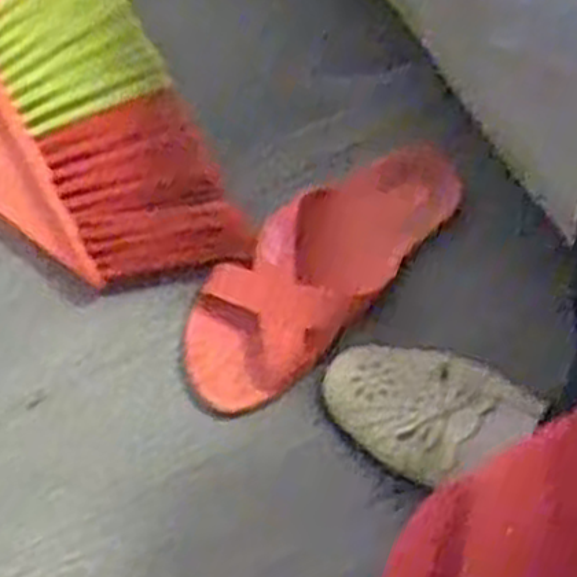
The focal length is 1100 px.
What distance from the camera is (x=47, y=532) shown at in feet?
2.238

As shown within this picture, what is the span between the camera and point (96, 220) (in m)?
0.703

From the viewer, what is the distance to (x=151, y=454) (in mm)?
697

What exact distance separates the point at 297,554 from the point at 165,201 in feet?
0.769

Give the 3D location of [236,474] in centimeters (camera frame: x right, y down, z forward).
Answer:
(-3.3, 11.8, 68.6)

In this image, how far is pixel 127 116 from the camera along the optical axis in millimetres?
715

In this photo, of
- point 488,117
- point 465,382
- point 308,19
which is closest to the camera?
point 465,382

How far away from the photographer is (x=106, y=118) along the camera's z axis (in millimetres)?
720

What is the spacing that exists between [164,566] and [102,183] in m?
0.245

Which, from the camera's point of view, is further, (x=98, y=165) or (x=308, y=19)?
(x=308, y=19)

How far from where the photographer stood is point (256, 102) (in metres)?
1.043

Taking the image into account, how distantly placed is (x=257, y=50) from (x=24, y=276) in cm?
36.9

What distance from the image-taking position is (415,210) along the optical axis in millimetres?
714

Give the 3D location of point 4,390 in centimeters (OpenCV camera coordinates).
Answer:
(-18.6, 6.7, 71.2)

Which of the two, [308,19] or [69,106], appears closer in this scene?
[69,106]

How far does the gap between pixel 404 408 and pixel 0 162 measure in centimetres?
31.2

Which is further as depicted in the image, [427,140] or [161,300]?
[427,140]

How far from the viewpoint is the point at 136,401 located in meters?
0.706

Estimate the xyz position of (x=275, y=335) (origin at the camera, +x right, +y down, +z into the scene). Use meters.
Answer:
(-0.008, 0.030, 0.696)

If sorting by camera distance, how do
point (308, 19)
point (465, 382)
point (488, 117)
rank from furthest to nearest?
point (308, 19)
point (488, 117)
point (465, 382)

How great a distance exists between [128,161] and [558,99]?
270 millimetres

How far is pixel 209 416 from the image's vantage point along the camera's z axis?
2.305 ft

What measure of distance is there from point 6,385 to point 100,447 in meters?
0.076
